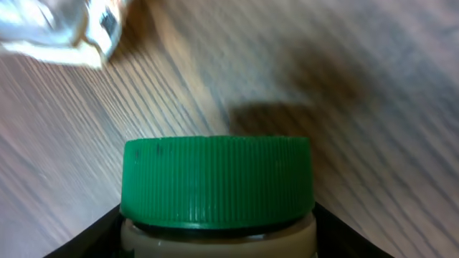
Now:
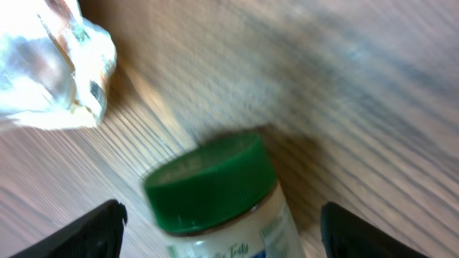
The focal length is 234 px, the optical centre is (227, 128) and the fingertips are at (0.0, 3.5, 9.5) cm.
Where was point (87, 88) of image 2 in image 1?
[99, 19]
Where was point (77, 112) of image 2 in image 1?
[84, 50]
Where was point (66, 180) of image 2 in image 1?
[58, 128]
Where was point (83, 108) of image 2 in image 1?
[92, 47]
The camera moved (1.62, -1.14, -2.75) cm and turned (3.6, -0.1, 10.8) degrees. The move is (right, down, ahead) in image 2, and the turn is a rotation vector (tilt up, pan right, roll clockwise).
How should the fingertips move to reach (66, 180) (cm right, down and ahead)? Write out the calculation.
Same point in image 1: (58, 128)
Lens distortion: small
With the camera's turn undone = (58, 128) rotated by (-3.6, 0.1, -10.8) degrees = (62, 174)
Disparity in y = 174 - 180 = -6 px, too small to triangulate
Depth by eye ≈ 19.8 cm
Right of the camera ≈ -13.8 cm
Down from the camera ≈ 4.5 cm
From the fingertips = (right, down, depth) - fingertips = (-13.8, 4.5, 19.8) - (0.0, 3.5, 9.5) = (-13.8, 1.0, 10.3) cm
Would the fingertips close on that exact spot? no
